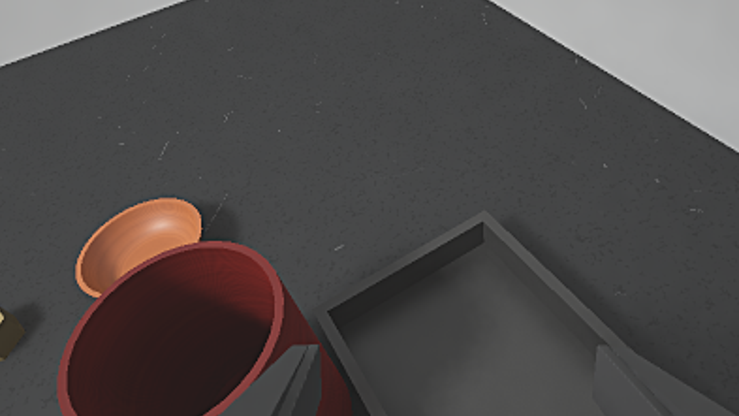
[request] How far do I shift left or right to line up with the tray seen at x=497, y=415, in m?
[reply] Estimate: 0.030 m right.
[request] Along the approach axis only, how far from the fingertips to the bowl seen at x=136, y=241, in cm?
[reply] Approx. 21.9 cm.
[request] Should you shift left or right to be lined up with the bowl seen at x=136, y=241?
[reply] I'd say left.
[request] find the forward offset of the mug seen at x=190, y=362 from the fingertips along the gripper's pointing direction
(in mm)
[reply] I'd say 107 mm.
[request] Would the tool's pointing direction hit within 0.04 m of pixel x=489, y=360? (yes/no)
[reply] No
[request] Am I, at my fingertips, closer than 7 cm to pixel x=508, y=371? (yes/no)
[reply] No
